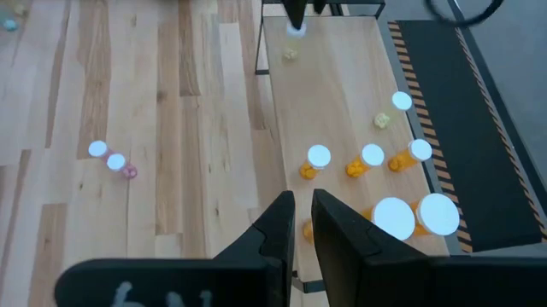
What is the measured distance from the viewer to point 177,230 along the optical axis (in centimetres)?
46.0

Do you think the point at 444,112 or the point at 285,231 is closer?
the point at 285,231

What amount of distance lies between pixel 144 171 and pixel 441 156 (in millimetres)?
1548

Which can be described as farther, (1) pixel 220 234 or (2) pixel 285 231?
(1) pixel 220 234

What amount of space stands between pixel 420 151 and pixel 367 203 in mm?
92

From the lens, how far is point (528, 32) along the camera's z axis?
6.352 feet

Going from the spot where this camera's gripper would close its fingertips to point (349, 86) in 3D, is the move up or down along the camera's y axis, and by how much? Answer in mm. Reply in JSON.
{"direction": "up", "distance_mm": 122}

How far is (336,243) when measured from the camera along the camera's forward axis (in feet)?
0.249

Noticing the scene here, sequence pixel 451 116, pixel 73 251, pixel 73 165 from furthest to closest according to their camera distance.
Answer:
pixel 451 116 > pixel 73 165 > pixel 73 251

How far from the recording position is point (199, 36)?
599 mm

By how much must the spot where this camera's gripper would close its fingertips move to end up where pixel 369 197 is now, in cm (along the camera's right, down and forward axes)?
(11.2, 3.8, 25.4)

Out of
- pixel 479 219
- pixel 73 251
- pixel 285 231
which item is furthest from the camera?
pixel 479 219

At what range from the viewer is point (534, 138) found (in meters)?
1.646

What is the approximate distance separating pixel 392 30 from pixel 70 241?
202.0 centimetres

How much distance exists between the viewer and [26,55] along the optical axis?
0.535m

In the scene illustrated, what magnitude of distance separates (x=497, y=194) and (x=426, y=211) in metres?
1.583

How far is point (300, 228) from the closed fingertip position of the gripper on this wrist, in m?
0.244

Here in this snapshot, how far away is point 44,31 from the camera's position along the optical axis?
1.829 ft

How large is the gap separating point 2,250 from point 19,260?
0.030 meters

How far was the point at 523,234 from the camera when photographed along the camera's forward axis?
1.424 m

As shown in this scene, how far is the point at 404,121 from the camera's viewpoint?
0.411 meters

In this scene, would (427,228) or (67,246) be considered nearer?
(427,228)

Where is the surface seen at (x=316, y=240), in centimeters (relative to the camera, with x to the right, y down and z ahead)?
(1.4, 3.0, 9.7)

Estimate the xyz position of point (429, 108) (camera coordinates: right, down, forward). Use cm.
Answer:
(90.8, -27.2, 163.3)

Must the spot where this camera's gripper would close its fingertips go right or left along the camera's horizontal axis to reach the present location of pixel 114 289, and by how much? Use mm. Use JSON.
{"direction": "left", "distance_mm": 32}

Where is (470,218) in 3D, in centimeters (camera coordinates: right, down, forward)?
(100.2, 33.2, 141.6)

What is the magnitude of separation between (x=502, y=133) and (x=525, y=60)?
640mm
